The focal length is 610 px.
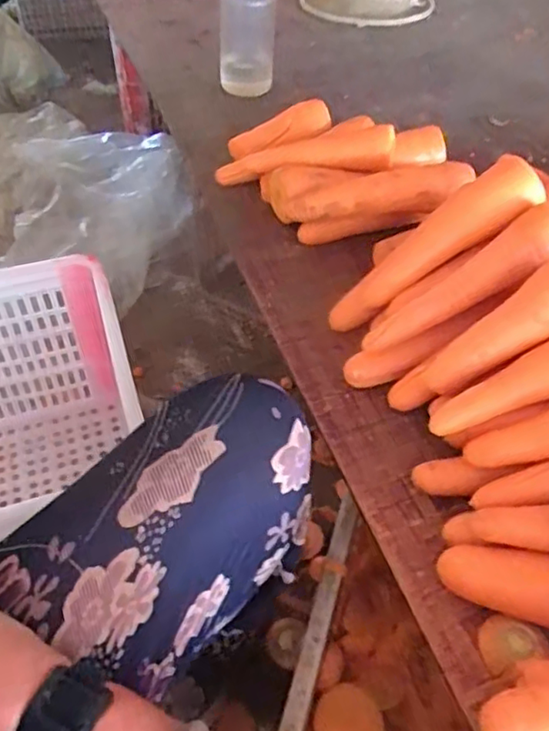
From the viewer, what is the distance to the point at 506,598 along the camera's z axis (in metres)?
0.421

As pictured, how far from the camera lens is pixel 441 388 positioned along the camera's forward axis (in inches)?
19.89

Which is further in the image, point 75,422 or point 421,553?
point 75,422

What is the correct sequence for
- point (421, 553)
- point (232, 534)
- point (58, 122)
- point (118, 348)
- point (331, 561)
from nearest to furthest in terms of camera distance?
point (232, 534)
point (421, 553)
point (331, 561)
point (118, 348)
point (58, 122)

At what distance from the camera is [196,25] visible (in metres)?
1.099

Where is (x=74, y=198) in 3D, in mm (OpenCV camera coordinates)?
(-389, -324, 1163)

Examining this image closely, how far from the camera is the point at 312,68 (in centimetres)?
96.5

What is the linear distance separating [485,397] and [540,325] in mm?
68

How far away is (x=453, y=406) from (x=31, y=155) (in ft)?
3.408

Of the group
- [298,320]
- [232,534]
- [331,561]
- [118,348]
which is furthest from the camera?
[118,348]

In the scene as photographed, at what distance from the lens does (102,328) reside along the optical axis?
2.794 ft

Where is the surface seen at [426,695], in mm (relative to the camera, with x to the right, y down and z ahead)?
(131, 285, 536)

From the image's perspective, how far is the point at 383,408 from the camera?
55.3cm

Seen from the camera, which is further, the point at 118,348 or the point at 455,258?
the point at 118,348

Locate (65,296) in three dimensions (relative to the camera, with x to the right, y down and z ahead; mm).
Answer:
(-273, -90, 787)

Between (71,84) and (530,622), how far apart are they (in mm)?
1663

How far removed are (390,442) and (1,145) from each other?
1.056m

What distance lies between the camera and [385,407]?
55.3 centimetres

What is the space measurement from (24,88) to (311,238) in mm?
1150

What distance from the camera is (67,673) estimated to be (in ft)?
1.071

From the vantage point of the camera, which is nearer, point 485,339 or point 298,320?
point 485,339

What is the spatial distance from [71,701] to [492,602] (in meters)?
0.276

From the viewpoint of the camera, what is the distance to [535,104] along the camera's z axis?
930 millimetres
